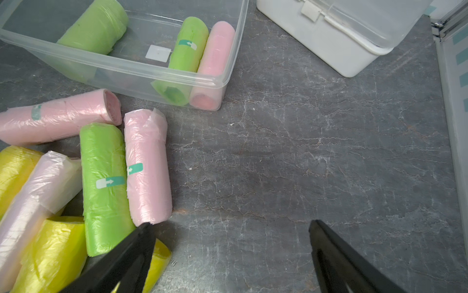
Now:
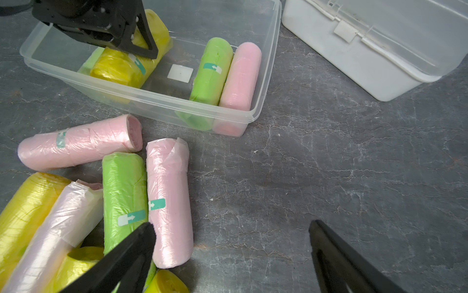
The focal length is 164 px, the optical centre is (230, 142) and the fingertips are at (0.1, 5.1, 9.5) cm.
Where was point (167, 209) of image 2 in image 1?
[144, 172]
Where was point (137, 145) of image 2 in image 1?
[116, 120]
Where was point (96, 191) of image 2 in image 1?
[74, 161]
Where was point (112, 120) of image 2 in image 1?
[89, 94]
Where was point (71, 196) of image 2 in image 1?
[49, 164]
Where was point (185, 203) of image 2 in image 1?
[163, 169]
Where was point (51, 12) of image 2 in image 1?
out of view
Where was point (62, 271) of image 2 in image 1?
[42, 232]
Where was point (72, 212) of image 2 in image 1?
[50, 179]
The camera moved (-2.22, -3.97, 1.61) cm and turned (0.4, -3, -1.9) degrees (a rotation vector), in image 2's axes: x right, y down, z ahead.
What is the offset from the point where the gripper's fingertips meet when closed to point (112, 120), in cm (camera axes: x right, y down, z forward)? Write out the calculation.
Match in image 1: (89, 94)
Lens distortion: small, but non-square pixels can throw off triangulation
Depth ≈ 22.2 cm
Right of the camera ≈ -16.0 cm
Down from the camera ≈ -2.7 cm
From the fingertips = (right, down, depth) − fingertips = (-16.0, -2.7, 22.2) − (0.1, 5.1, 9.5) = (-16.1, -7.8, 12.7) cm
Between the fingers? no
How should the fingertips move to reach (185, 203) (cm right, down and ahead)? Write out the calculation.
Match in image 1: (163, 169)
Lens distortion: small
With the camera's turn undone = (163, 169) rotated by (-0.4, 3, 1.9) degrees = (172, 168)
Shift in y = 168 − 203 = -35 px
Pixels from centre = 168 − 142 = 26 px
Depth = (focal length × move down − pixels from centre × move ahead) ÷ shift = (164 × (-3.97) − 26 × 1.61) ÷ (-35) = (-651.08 − 41.86) ÷ (-35) = -692.94 ÷ (-35) = 19.8 cm
Right of the camera ≈ -5.5 cm
Down from the camera ≈ 6.9 cm
From the fingertips = (right, down, depth) − fingertips = (-5.5, 6.9, 19.8) − (0.1, 5.1, 9.5) = (-5.6, 1.8, 10.3) cm
Between the fingers? no
